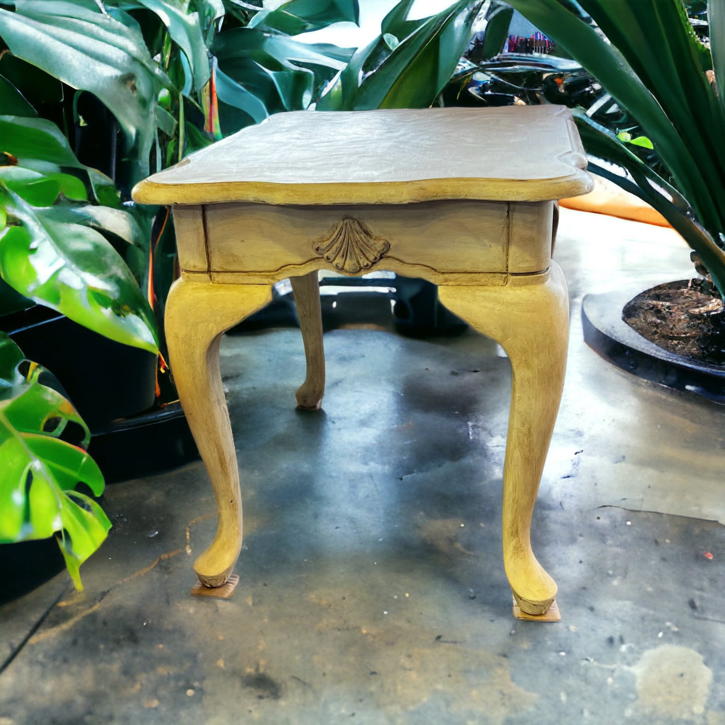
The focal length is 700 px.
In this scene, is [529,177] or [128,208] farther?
[128,208]

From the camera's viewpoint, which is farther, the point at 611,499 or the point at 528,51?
the point at 528,51

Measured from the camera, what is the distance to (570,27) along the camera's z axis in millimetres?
963

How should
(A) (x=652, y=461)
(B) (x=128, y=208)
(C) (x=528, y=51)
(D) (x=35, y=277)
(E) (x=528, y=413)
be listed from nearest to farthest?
1. (D) (x=35, y=277)
2. (E) (x=528, y=413)
3. (B) (x=128, y=208)
4. (A) (x=652, y=461)
5. (C) (x=528, y=51)

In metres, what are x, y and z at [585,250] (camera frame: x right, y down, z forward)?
(0.74, -0.37, 2.29)

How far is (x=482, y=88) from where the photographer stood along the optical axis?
4.88 feet

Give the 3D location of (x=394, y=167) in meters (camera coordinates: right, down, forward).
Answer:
(0.03, -0.20, 0.72)

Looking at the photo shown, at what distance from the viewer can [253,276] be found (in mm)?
763

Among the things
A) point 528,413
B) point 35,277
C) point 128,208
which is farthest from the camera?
point 128,208

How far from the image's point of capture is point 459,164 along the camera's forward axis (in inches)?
28.5

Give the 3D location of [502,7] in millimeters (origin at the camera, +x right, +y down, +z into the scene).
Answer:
(265, -670, 1312)

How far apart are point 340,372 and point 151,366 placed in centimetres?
50

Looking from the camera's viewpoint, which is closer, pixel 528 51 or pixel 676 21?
pixel 676 21

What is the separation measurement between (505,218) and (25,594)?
78 cm

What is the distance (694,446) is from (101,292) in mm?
1015

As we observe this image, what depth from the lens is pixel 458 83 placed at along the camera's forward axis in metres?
1.38

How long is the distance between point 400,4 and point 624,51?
16.2 inches

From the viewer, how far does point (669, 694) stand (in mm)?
749

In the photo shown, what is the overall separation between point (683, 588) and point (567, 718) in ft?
0.90

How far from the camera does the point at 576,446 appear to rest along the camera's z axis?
4.01ft

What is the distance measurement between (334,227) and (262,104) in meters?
0.58

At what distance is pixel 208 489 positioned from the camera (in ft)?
3.74

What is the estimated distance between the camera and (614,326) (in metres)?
1.57
